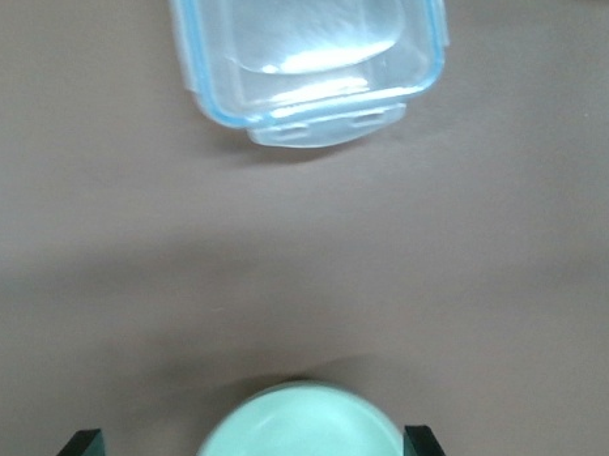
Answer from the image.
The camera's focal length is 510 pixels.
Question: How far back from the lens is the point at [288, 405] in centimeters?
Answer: Around 33.2cm.

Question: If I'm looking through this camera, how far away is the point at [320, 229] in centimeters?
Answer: Around 34.1cm.

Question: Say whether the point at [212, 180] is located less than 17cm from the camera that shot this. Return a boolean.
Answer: False

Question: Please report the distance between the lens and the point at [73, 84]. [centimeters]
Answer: Around 32.3cm.

